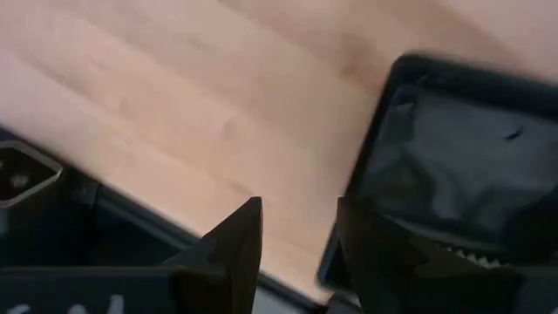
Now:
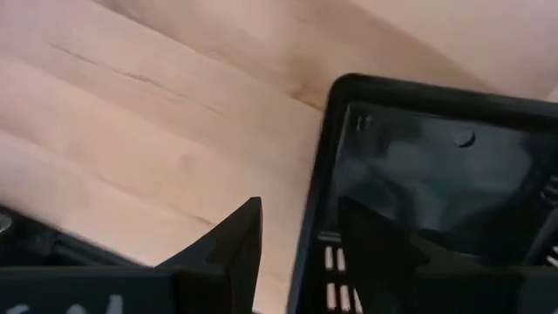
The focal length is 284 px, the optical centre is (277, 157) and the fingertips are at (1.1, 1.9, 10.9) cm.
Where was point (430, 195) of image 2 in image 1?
[464, 186]
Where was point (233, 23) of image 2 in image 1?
out of view
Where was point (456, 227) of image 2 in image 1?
[487, 221]
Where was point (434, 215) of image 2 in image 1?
[463, 207]
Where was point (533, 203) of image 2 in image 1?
out of view
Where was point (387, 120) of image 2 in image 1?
[433, 103]
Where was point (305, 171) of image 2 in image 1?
[346, 151]
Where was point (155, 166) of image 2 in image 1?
[199, 131]
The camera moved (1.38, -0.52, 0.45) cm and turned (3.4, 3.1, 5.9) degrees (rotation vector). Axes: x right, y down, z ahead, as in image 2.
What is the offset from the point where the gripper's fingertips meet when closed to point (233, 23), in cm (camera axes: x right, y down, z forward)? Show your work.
In image 1: out of view, so can't triangulate
Depth ≈ 13.2 cm
Right of the camera = (x - centre x) · depth / focal length = (233 - 277) · 13.2 / 284 = -2.0 cm
Down from the camera = (y - centre y) · depth / focal length = (23 - 157) · 13.2 / 284 = -6.2 cm
From the fingertips = (right, down, depth) - fingertips = (-2.0, -6.2, 13.2) - (1.1, 1.9, 10.9) = (-3.1, -8.1, 2.3) cm
Would the fingertips close on that exact spot? no
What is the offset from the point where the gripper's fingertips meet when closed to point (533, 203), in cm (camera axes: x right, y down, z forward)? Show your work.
In image 1: out of view, so can't triangulate
Depth ≈ 14.2 cm
Right of the camera ≈ 13.0 cm
Down from the camera ≈ 2.3 cm
From the fingertips = (right, down, depth) - fingertips = (13.0, 2.3, 14.2) - (1.1, 1.9, 10.9) = (11.9, 0.4, 3.3) cm
Would the fingertips close on that exact spot? no
